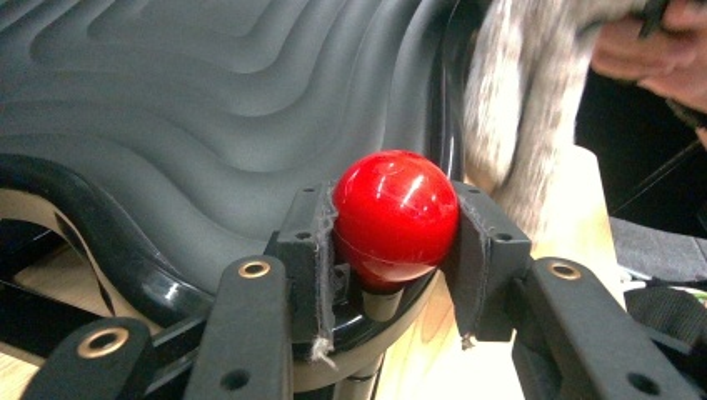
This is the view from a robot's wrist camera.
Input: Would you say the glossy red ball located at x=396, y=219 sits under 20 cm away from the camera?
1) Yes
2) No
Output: 1)
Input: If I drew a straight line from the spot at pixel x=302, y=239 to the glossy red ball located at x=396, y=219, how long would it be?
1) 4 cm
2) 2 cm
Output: 2)
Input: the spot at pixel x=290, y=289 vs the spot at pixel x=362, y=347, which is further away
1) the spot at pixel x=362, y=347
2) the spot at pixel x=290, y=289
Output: 1)
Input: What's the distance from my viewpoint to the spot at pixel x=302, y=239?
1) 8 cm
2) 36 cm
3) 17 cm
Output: 1)
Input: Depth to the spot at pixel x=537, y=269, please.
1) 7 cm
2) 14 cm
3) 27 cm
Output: 1)
